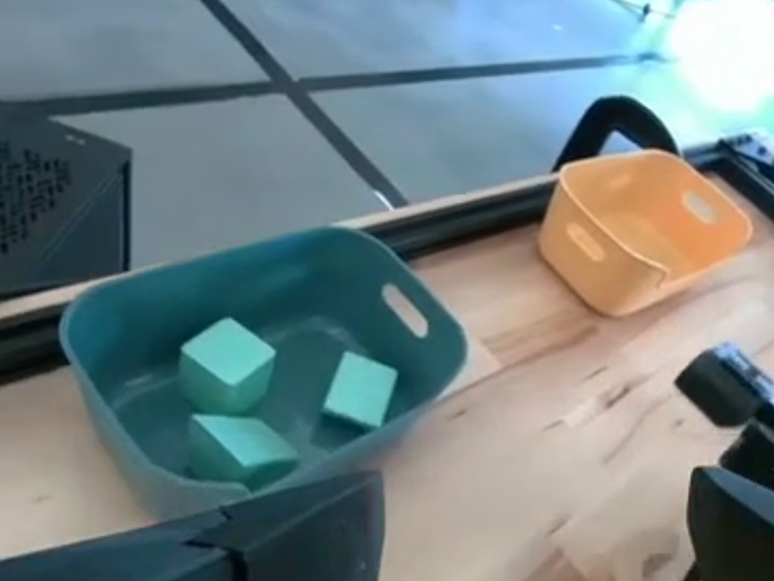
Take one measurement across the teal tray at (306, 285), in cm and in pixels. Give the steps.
Physical size ≈ 16.0 cm
Edges: (91, 413), (450, 315)
Apparent size = sqrt((450 - 91)^2 + (413 - 315)^2) = 372 px
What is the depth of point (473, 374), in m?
0.400
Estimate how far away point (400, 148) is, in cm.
207.5
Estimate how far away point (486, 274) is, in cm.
46.2
